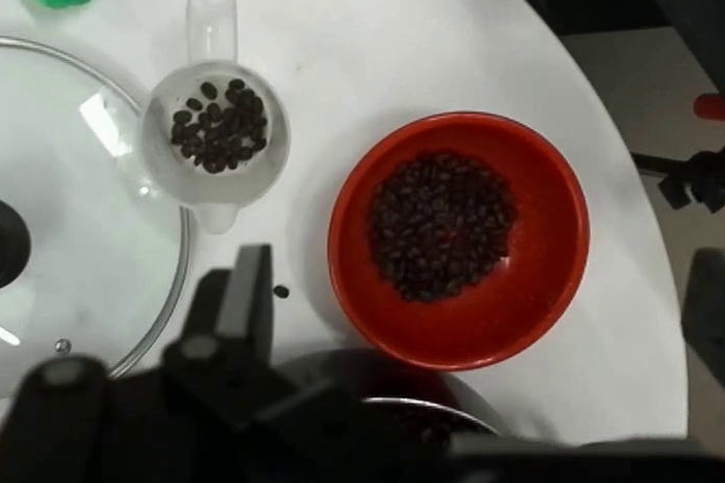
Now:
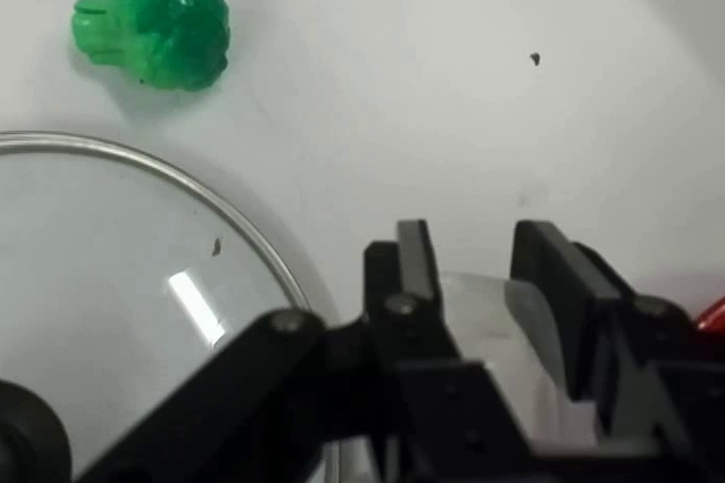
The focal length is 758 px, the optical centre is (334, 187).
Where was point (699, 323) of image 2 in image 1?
[377, 148]
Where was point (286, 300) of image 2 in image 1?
[152, 137]
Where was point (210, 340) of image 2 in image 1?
[106, 162]
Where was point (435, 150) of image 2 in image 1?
[242, 37]
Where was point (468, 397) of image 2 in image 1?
on the gripper
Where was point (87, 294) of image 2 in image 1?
[25, 137]
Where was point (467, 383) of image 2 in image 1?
on the gripper
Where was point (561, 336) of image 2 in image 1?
on the gripper
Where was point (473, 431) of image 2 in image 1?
on the gripper
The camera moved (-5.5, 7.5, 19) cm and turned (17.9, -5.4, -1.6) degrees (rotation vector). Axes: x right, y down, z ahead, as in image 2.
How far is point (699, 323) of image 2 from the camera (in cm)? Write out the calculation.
Same point in image 1: (377, 148)
Lens distortion: small
With the camera's turn undone = (377, 148) rotated by (-17.9, 5.4, 1.6) degrees = (450, 393)
Shift in x = 450 - 699 = -249 px
Pixels from centre = 450 - 334 = 116 px
Depth = (focal length * move right - pixels from centre * move ahead) / shift = (758 * (-5.5) - 116 * 19) / (-249) = (-4169 - 2204) / (-249) = -6373 / (-249) = 25.6 cm
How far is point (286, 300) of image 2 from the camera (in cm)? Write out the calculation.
Same point in image 1: (152, 137)
Lens distortion: small
With the camera's turn undone = (152, 137) rotated by (-17.9, 5.4, 1.6) degrees = (221, 372)
Shift in y = 372 - 300 = 72 px
Pixels from centre = 372 - 187 = 185 px
Depth = (focal length * move down - pixels from centre * move ahead) / shift = (758 * 7.5 - 185 * 19) / 72 = (5685 - 3515) / 72 = 2170 / 72 = 30.1 cm
